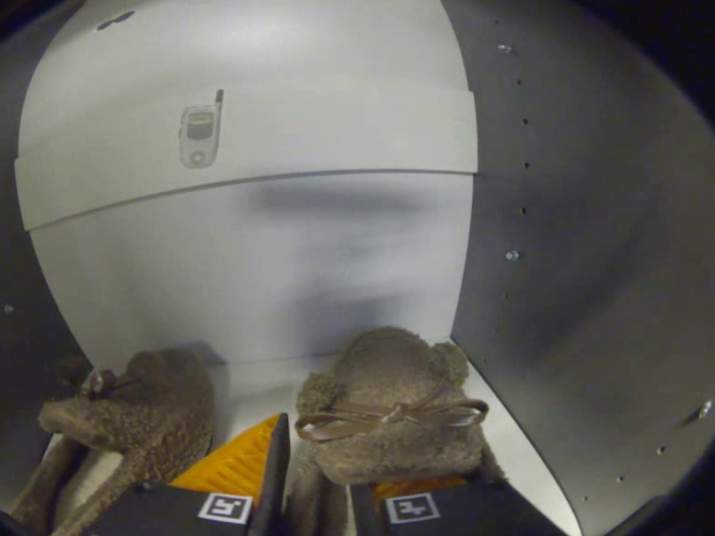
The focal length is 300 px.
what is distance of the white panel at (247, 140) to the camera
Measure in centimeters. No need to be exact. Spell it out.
Sixteen centimetres.

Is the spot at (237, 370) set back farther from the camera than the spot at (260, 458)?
Yes.

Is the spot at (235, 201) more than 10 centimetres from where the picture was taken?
Yes.

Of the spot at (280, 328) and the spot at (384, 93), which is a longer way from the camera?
The spot at (280, 328).

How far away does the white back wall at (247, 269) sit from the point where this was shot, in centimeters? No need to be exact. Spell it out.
Nineteen centimetres.

